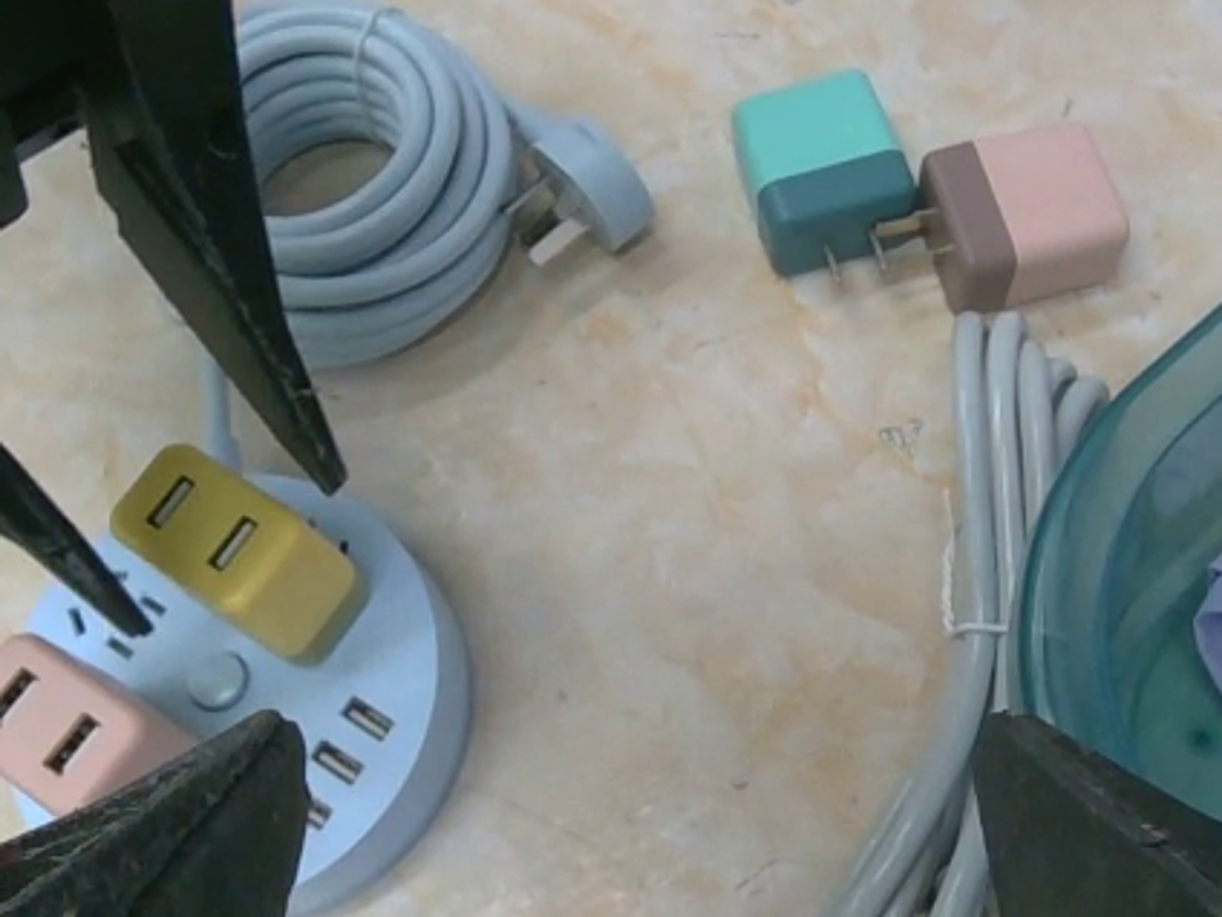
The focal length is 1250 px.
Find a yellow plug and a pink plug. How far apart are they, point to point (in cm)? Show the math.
Yellow plug: pixel (232, 552), depth: about 25.7 cm
Pink plug: pixel (61, 722), depth: about 24.6 cm
Offset in the image plane: about 4.5 cm
Depth offset = 25.7 - 24.6 = 1.1 cm
Straight-line distance = sqrt(offset in the image plane^2 + depth offset^2) = sqrt(4.5^2 + 1.1^2) = 4.6 cm
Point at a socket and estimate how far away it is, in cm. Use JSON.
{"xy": [396, 705], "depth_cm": 28.9}
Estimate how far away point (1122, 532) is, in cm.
23.7
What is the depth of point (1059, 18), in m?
0.375
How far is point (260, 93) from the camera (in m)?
0.356
